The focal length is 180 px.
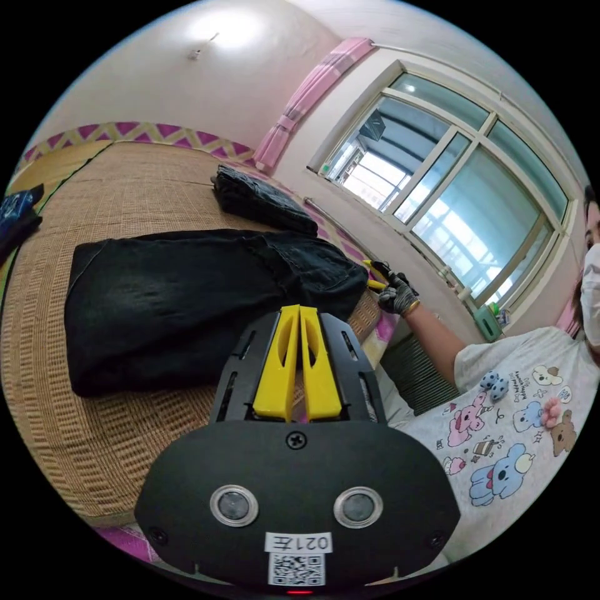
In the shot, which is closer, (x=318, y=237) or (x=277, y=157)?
(x=318, y=237)

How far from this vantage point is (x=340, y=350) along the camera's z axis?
0.283ft

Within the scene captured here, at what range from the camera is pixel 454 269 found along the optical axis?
3.333 ft

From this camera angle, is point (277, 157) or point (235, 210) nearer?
point (235, 210)

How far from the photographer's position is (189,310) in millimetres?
183

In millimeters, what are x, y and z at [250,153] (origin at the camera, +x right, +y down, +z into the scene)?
(-587, -1684, 1472)

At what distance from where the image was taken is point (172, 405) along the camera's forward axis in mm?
128

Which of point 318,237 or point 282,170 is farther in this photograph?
point 282,170

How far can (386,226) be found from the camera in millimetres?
1137

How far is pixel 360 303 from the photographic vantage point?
1.729 ft

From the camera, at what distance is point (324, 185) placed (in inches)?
51.70

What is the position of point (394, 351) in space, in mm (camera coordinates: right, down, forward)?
(677, 344, 1184)

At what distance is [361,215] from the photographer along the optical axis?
1213 millimetres

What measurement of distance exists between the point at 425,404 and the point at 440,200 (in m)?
1.567

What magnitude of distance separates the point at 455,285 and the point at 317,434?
1.377 m

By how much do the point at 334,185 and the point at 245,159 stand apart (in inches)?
44.35

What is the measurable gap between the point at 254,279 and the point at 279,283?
4.6 centimetres
